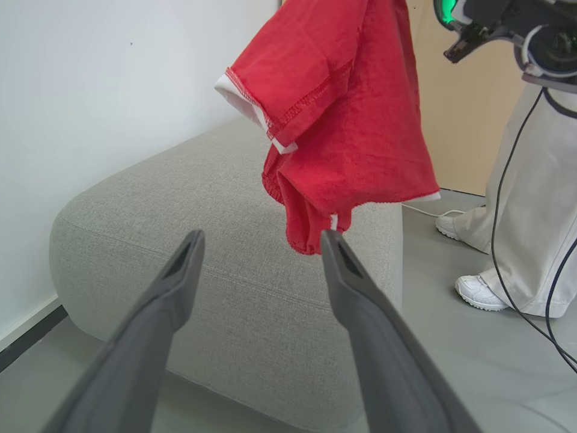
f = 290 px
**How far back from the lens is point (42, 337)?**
554 mm from the camera.

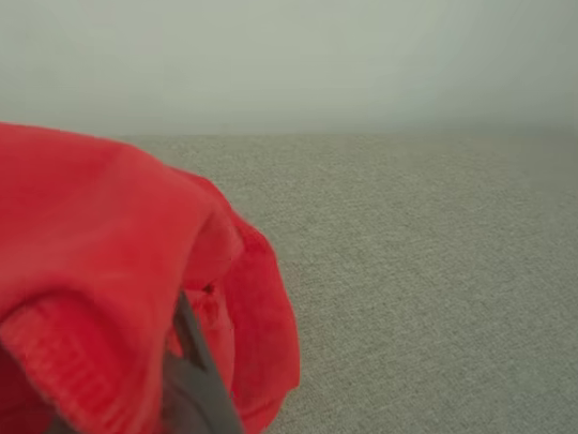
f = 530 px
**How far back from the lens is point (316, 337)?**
184 mm from the camera.

